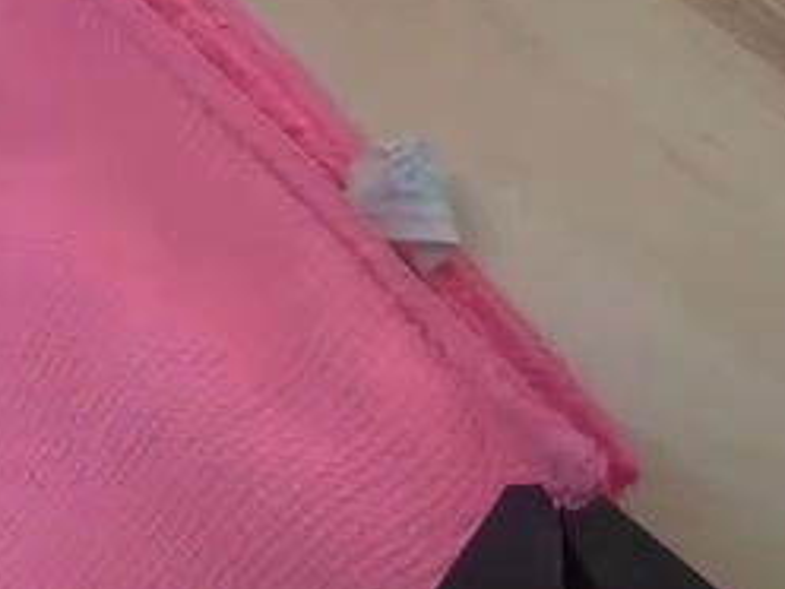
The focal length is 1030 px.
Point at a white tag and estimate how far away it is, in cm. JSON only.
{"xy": [406, 188], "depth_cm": 15.0}
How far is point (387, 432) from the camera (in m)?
0.14
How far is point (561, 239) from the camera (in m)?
0.15
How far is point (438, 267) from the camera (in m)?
0.15
